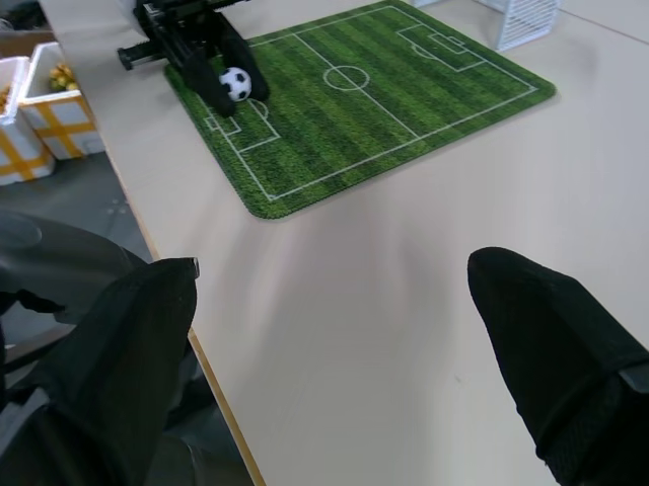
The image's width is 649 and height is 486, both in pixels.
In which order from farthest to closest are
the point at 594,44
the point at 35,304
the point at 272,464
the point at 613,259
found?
the point at 35,304
the point at 594,44
the point at 613,259
the point at 272,464

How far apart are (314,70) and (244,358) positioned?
0.235 meters

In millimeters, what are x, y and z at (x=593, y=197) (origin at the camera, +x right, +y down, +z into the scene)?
(149, -23, 214)

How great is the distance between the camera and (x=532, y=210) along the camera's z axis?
212 millimetres

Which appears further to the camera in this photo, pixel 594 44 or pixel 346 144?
pixel 594 44

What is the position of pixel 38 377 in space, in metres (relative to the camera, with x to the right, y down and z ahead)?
(-0.040, 0.020, 0.057)

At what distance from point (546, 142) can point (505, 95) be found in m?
0.054

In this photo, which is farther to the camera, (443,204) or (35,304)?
(35,304)

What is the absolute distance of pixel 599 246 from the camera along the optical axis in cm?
19.4

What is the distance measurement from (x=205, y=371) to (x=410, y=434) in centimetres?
8.6

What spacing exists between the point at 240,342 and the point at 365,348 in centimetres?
5.4

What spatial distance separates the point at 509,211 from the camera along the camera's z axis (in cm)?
21.2

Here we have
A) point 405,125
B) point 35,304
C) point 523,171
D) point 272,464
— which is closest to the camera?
point 272,464

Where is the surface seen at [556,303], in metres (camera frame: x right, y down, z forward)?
(0.041, 0.011, 0.069)

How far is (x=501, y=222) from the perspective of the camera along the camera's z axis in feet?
0.680

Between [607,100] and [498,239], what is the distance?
16.2 cm

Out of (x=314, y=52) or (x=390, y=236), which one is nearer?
(x=390, y=236)

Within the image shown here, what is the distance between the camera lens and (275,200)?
225mm

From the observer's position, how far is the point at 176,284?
0.292 feet

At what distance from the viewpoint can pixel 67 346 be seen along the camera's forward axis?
0.062 m

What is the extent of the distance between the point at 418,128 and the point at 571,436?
0.730 feet

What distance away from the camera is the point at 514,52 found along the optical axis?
0.323 meters

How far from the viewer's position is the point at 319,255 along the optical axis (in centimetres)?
20.1
